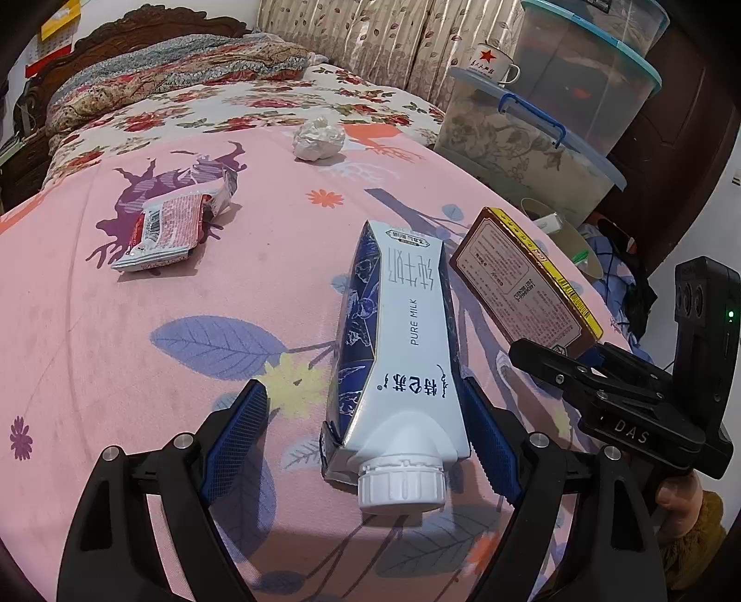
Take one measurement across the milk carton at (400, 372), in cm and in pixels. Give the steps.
True size ≈ 4.5 cm
Edge pixels: (337, 361), (458, 383)
Size in the image = √((458 - 337)² + (383 - 361)²) = 123 px
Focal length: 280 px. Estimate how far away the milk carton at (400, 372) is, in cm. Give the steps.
Distance from the camera = focal length × true size / size in the image = 280 × 4.5 / 123 = 10.2 cm
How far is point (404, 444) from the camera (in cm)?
7.8
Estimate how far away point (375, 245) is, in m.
0.133
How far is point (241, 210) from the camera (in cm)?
20.2
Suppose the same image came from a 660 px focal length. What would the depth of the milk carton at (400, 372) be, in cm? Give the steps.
Distance from the camera = focal length × true size / size in the image = 660 × 4.5 / 123 = 24.1 cm
